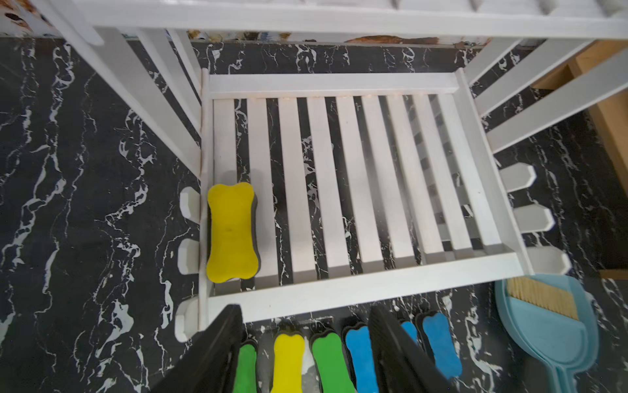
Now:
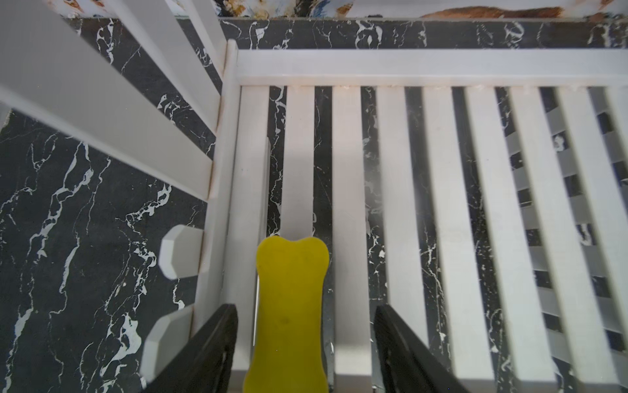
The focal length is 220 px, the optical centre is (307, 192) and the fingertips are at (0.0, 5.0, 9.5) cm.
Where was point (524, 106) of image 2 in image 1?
[395, 107]
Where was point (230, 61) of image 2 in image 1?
[205, 82]
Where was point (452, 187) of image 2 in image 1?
[356, 158]
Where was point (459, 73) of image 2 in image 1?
[356, 89]
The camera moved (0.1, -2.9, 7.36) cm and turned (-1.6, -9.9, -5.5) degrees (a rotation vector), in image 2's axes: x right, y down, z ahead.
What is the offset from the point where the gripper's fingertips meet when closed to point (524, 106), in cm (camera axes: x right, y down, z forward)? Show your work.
Same point in image 1: (395, 107)
Lens distortion: small
With the camera's turn undone = (395, 107) rotated by (1.6, 9.9, 5.5) degrees = (453, 103)
Parallax in x = 453 − 524 = -71 px
Pixels from centre = 453 − 307 = 146 px
Depth = (focal length × move right − pixels from centre × move ahead) ÷ parallax = (220 × 0.1 − 146 × 7.36) ÷ (-71) = (22 − 1074.56) ÷ (-71) = -1052.56 ÷ (-71) = 14.8 cm
Right of the camera ≈ 14.7 cm
Down from the camera ≈ -5.4 cm
From the fingertips = (right, down, depth) − fingertips = (14.7, -5.4, 14.8) − (0.0, 5.0, 9.5) = (14.7, -10.4, 5.3) cm
Between the fingers? no
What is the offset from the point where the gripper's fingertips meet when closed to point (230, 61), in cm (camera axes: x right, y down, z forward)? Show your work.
Same point in image 1: (205, 82)
Lens distortion: small
With the camera's turn undone = (205, 82) rotated by (1.6, 9.9, 5.5) degrees = (258, 74)
Parallax in x = 258 − 230 = 28 px
Pixels from centre = 258 − 307 = -49 px
Depth = (focal length × move right − pixels from centre × move ahead) ÷ parallax = (220 × 0.1 − (-49) × 7.36) ÷ 28 = (22 − (-360.64)) ÷ 28 = 382.64 ÷ 28 = 13.7 cm
Right of the camera ≈ -4.8 cm
Down from the camera ≈ -7.6 cm
From the fingertips = (right, down, depth) − fingertips = (-4.8, -7.6, 13.7) − (0.0, 5.0, 9.5) = (-4.8, -12.6, 4.2) cm
Between the fingers? no
